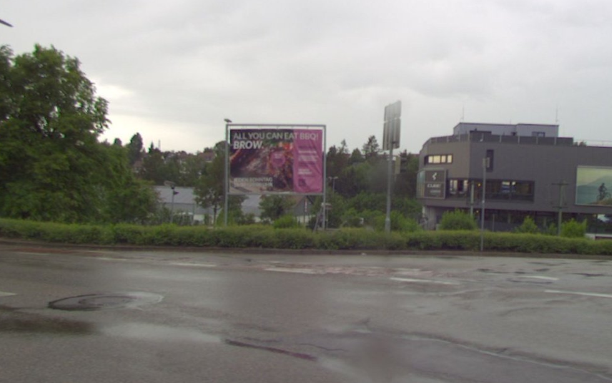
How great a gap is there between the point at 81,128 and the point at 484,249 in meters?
16.8

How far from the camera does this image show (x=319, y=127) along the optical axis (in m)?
20.1

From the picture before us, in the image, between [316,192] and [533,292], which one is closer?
[533,292]

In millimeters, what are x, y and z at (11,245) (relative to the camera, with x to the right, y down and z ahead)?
(-9586, 1729, 20988)

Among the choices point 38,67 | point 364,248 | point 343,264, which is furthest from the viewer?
point 38,67

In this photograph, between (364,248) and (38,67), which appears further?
(38,67)

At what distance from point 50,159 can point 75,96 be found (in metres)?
4.44

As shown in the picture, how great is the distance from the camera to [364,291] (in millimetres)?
10120

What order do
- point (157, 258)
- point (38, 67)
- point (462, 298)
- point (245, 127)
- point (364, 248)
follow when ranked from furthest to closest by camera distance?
point (38, 67)
point (245, 127)
point (364, 248)
point (157, 258)
point (462, 298)

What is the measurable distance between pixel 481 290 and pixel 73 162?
20.2m

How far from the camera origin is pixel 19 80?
26576mm

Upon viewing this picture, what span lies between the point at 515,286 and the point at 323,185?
10102 mm

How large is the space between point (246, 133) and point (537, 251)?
1074 cm

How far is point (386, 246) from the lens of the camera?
745 inches

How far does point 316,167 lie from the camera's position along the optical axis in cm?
2006

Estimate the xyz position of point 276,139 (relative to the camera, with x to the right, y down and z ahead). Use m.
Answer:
(-0.93, -1.63, 20.16)

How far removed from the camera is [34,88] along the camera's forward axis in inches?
1033

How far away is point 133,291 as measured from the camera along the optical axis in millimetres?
10567

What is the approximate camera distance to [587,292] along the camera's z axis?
9718mm

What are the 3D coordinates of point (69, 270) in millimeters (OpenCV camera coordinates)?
(-5278, 1734, 14321)

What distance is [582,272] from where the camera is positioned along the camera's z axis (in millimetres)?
13195

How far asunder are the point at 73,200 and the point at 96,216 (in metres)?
2.12

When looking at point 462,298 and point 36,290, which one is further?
point 36,290
